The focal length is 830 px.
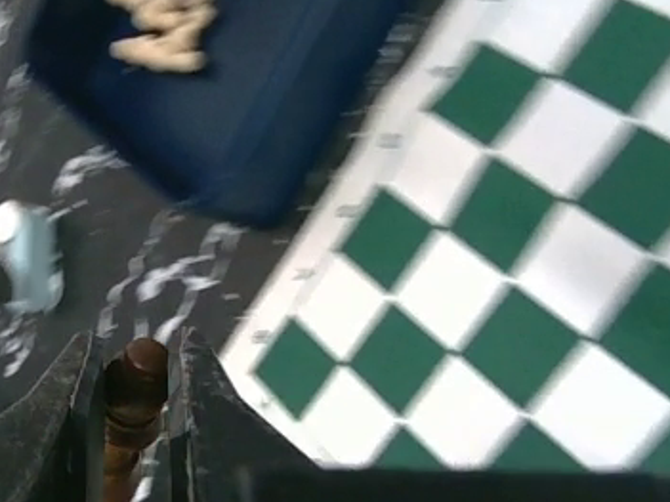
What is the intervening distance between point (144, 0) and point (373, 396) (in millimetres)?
262

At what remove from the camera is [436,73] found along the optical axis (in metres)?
0.373

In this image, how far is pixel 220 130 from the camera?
1.432 ft

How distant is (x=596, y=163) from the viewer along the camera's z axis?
0.331 meters

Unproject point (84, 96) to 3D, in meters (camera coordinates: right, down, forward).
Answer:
(-0.152, -0.094, 0.484)

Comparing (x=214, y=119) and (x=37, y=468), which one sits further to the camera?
(x=214, y=119)

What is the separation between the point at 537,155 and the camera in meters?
0.343

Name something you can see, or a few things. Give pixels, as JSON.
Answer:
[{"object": "blue tray", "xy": [287, 33]}]

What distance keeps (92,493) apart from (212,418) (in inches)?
0.96

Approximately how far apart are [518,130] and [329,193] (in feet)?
0.297

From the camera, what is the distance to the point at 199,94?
44.8 cm

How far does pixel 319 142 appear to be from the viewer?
1.283 feet

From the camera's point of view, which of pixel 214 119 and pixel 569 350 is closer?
pixel 569 350

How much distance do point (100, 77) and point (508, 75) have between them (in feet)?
0.847

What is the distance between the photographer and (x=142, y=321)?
451 millimetres

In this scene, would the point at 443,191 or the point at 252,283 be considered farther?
the point at 252,283

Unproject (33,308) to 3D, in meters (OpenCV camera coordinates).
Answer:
(-0.185, 0.035, 0.485)

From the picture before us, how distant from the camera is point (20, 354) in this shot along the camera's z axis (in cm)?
50.6
